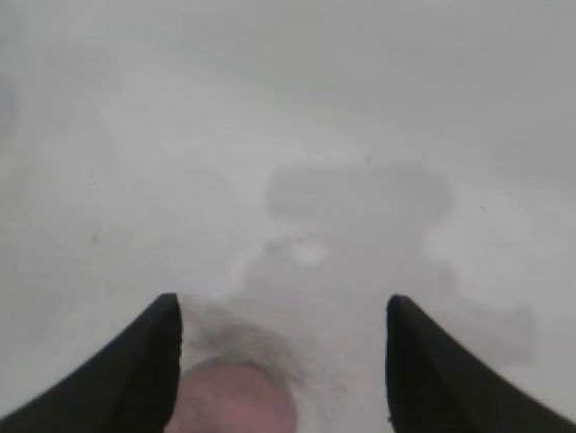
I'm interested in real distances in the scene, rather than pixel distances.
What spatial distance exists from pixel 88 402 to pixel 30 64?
0.253 meters

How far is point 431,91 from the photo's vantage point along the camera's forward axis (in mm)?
255

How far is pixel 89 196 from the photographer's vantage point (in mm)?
270

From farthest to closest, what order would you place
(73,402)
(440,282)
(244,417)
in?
(440,282) → (244,417) → (73,402)

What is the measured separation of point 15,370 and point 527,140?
27.4cm

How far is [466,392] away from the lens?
0.083 metres

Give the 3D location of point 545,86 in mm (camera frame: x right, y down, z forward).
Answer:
(122, -61, 249)

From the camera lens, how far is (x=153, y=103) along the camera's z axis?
271mm

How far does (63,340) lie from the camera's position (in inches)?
10.51

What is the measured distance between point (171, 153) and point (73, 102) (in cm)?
6.1

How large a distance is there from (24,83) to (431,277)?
23.2 centimetres

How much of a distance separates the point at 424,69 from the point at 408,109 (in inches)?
0.84

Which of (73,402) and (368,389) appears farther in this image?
(368,389)

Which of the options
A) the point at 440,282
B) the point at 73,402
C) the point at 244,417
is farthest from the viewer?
the point at 440,282

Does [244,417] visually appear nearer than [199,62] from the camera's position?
Yes

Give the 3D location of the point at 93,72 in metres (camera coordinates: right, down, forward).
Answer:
(-0.102, -0.076, 0.276)

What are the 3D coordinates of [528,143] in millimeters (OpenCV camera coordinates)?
(113, -34, 248)

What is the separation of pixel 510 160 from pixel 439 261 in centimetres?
5.8

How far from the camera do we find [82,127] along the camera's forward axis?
0.274 metres

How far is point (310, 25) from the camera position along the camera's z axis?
26.5 cm

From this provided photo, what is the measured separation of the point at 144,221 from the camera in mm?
266

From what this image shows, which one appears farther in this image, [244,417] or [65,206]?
[65,206]

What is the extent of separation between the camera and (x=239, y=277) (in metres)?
0.258
